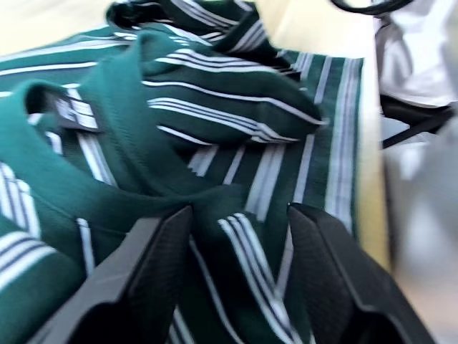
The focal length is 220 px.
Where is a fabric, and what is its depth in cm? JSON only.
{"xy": [234, 127], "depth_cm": 13.0}
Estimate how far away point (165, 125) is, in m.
0.12
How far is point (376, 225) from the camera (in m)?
0.12
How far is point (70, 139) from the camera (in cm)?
11.4
